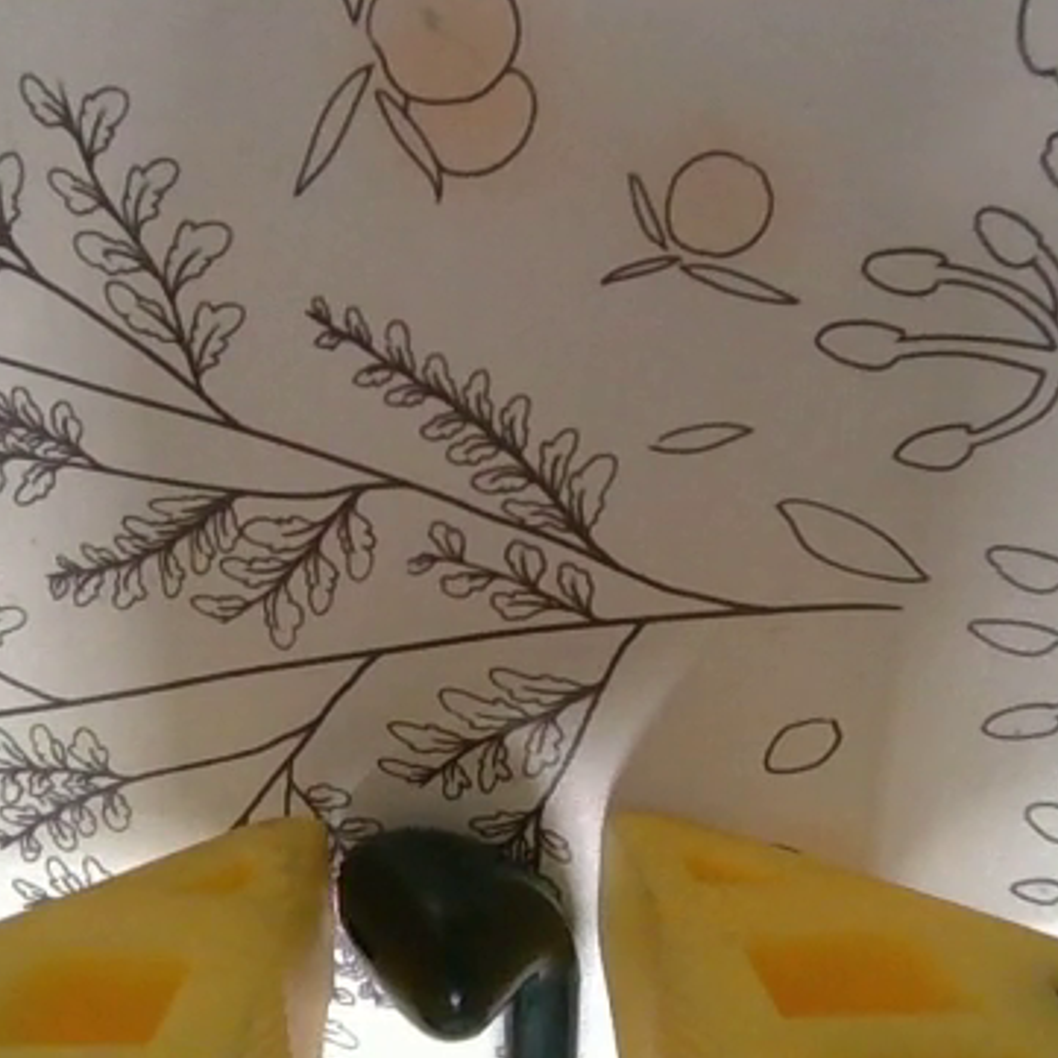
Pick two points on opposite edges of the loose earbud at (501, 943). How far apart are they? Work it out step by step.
Physical size ≈ 1.4 cm
Edge pixels: (417, 1024), (555, 892)
Size in pixels = sqrt((555 - 417)^2 + (1024 - 892)^2) = 191 px
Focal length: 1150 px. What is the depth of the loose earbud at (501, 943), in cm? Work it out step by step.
Distance from the camera = focal length * physical size / size in pixels = 1150 * 1.4 / 191 = 8.4 cm
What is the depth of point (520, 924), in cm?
8.7
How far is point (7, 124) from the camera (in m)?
0.077
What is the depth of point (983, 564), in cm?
7.9
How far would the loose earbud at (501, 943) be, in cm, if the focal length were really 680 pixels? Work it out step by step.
Distance from the camera = focal length * physical size / size in pixels = 680 * 1.4 / 191 = 5.0 cm
